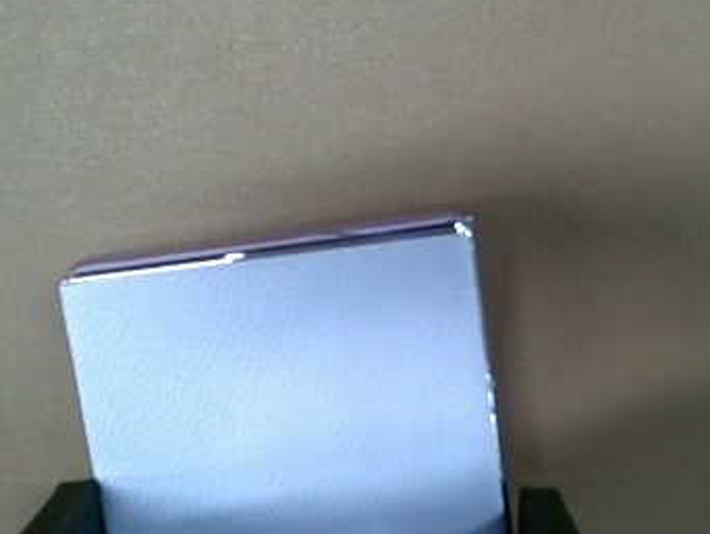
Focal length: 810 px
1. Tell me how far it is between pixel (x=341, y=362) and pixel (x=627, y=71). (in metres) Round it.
0.08 metres
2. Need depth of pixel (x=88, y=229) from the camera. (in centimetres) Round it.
16 centimetres
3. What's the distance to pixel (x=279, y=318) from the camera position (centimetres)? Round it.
14 centimetres
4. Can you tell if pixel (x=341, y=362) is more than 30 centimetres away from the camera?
no
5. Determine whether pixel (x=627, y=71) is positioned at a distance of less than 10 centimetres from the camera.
no
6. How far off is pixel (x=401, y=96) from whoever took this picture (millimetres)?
151 millimetres
